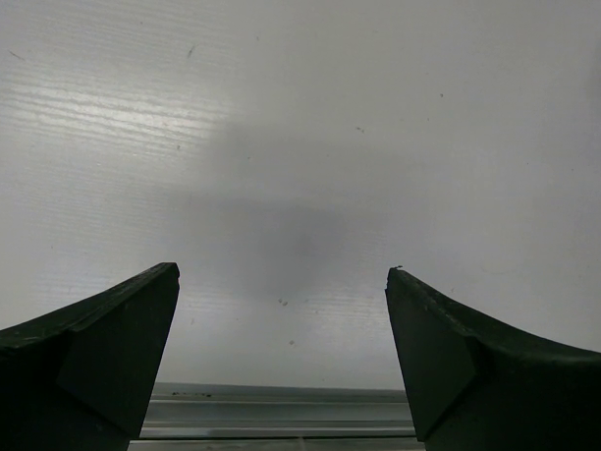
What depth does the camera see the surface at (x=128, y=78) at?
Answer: Estimated at 10.9 inches.
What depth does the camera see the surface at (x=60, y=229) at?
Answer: Estimated at 11.4 inches.
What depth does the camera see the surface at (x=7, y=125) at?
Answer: Estimated at 10.5 inches.
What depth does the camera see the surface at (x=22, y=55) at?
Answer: Estimated at 10.3 inches.
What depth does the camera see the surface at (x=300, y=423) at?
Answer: Estimated at 14.9 inches.
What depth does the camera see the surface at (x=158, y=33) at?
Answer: Estimated at 10.9 inches.
